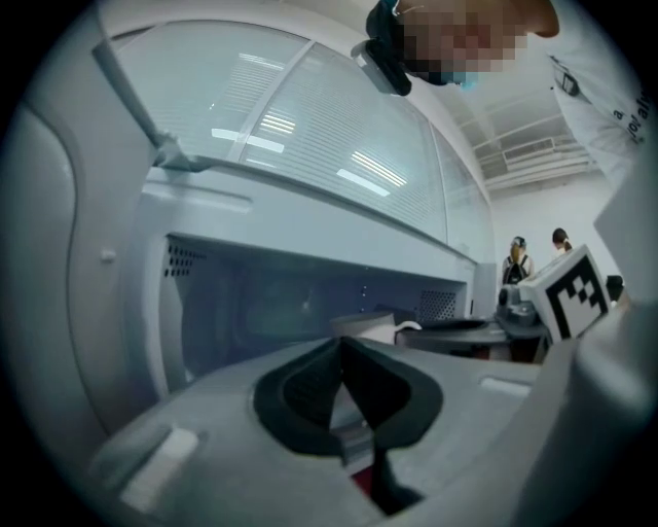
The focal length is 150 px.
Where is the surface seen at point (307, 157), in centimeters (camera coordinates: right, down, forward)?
(-8.1, -36.6, 48.4)

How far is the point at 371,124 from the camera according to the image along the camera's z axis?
0.670 m

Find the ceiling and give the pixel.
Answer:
[535,134]

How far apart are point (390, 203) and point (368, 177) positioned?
0.154 metres

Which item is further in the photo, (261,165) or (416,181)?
(416,181)

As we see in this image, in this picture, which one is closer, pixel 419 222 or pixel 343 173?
pixel 343 173

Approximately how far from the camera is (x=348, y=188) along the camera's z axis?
0.557 meters

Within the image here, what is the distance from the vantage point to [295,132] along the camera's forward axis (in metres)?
0.465

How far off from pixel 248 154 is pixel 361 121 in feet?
2.040

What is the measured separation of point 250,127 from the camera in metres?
0.385

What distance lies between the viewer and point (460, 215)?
1.120m

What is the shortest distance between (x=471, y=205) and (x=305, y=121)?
195.1 cm

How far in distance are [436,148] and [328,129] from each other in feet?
3.792

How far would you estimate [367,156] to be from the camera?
626mm

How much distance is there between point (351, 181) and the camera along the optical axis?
0.566 m

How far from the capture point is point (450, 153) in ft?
4.034

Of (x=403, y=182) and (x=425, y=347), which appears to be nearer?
(x=425, y=347)

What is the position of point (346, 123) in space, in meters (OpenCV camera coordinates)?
(0.076, -0.657, 0.587)
